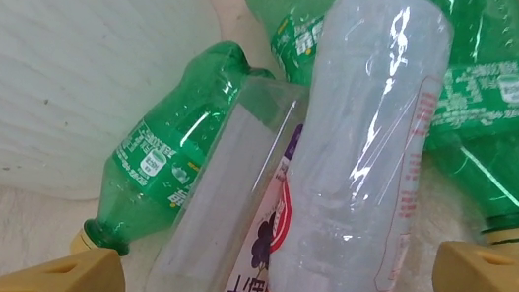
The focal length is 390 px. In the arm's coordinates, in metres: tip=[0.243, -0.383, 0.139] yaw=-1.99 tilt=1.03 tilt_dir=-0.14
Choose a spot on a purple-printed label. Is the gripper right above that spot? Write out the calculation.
Purple-printed label: at (248, 279)
Going straight down, the gripper lands at: (344, 288)
Gap right in the picture ≈ -0.048 m
Gap up in the picture ≈ 0.007 m
Picture right, in the arm's axes = (cos(yaw), sin(yaw)) = (cos(-1.99), sin(-1.99)) = (-0.407, -0.913)
Picture up, in the arm's axes = (-sin(yaw), cos(yaw)) = (0.913, -0.407)
Move = gap right * picture right + gap up * picture up = -0.048 * (-0.407, -0.913) + 0.007 * (0.913, -0.407) = (0.026, 0.041) m
New position = tip + move = (0.243, -0.383) + (0.026, 0.041) = (0.269, -0.342) m
Distance to move = sqrt(0.026^2 + 0.041^2) = 0.049 m
Lined up (within 0.02 m)? 0.049 >= 0.02, so no
